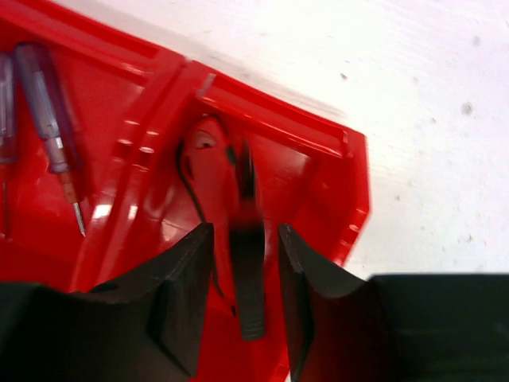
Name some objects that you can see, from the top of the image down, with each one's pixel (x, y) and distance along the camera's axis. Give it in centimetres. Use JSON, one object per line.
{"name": "red plastic bin", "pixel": [133, 100], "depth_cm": 20.5}
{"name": "purple screwdriver", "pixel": [51, 118], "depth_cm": 19.4}
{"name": "purple screwdriver", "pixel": [8, 130], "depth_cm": 19.4}

